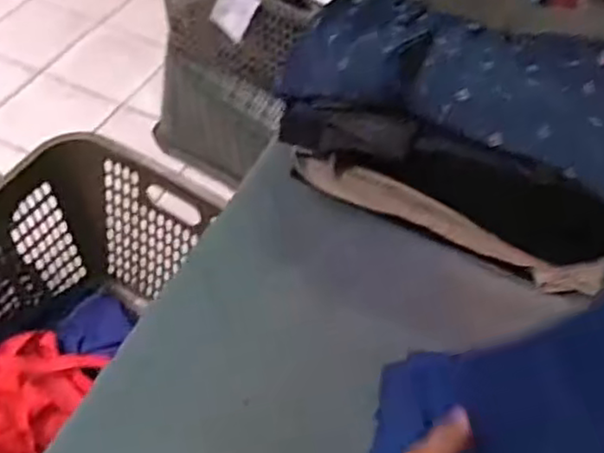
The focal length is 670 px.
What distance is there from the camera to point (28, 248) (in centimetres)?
99.0

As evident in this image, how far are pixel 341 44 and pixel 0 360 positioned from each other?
682 mm

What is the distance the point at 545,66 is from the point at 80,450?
0.513 m

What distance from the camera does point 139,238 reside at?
1.054 m

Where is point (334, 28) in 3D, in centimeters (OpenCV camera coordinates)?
(2.7, -17.9, 63.3)

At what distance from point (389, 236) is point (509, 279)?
0.117 metres

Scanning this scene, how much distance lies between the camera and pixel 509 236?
2.094 feet

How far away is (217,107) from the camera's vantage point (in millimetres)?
1621

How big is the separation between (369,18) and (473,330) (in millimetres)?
304

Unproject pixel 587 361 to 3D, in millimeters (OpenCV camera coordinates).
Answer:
(161, 79, 393)

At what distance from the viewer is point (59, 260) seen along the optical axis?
1.058 meters

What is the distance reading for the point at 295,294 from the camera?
617 mm

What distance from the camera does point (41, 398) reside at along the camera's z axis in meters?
0.887

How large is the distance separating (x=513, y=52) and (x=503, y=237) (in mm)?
170

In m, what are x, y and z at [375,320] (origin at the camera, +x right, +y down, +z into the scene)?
(0.064, 0.086, 0.603)

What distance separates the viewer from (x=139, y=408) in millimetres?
516

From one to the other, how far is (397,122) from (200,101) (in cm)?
112.5

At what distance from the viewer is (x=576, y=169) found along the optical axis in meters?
0.550
